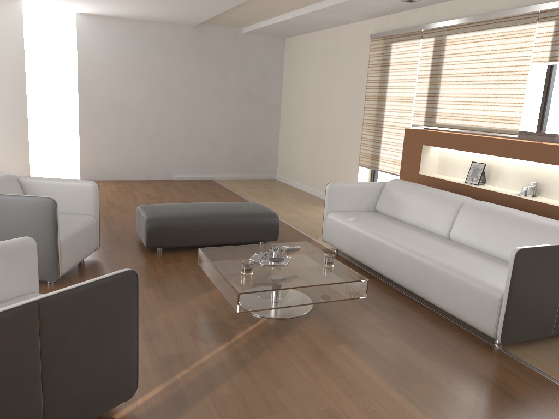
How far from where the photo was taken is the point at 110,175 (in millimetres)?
7846

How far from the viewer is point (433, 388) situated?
249 centimetres

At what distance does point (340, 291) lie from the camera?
10.7 feet

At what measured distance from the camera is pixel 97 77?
7.45m

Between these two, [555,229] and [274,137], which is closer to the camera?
[555,229]

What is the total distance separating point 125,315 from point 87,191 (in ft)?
7.37

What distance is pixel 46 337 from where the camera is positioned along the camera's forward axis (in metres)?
1.74

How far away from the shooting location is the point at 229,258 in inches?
133

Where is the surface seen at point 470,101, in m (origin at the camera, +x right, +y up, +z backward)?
(1.85, 1.04, -4.69)

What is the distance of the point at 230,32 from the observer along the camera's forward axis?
26.6ft

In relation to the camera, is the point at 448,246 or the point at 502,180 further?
the point at 502,180

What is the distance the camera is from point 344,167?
6.87 m

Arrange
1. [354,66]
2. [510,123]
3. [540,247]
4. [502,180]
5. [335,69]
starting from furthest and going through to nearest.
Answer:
[335,69]
[354,66]
[502,180]
[510,123]
[540,247]

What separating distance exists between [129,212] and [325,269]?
329 cm

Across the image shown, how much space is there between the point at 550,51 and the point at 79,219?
402 centimetres

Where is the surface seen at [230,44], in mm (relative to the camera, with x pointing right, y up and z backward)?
(-823, 2782, -8155)

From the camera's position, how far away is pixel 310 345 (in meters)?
2.86

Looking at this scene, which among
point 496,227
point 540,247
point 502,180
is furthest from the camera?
point 502,180

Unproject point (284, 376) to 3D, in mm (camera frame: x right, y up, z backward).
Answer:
(27, -869, -2514)

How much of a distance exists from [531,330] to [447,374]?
74 centimetres

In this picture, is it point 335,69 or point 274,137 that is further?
point 274,137

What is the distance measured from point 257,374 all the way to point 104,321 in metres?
0.91

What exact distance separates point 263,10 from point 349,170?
2450 millimetres
